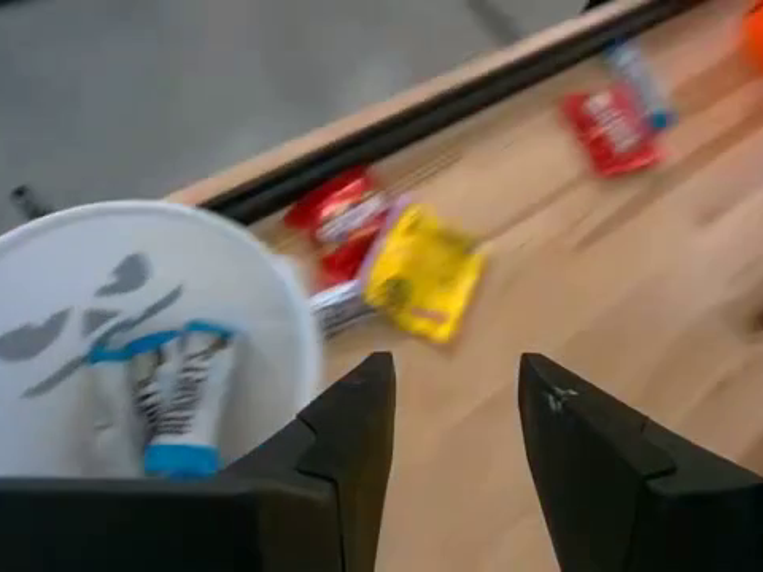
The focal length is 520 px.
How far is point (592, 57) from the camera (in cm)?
47.0
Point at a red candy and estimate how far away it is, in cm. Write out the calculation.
Location: (604, 113)
Opposite edges: (593, 95), (633, 169)
Size in the image = sqrt((633 - 593)^2 + (169 - 95)^2) = 84 px
Real size: about 7.4 cm
Distance from the camera = focal length * real size / size in the image = 520 * 7.4 / 84 = 45.8 cm
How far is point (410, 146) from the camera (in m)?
0.393
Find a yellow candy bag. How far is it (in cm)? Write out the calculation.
Location: (423, 262)
Opposite edges: (396, 323), (447, 226)
Size in the image = sqrt((447 - 396)^2 + (323 - 226)^2) = 110 px
Real size: about 7.7 cm
Distance from the camera = focal length * real size / size in the image = 520 * 7.7 / 110 = 36.4 cm
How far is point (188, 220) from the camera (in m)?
0.217
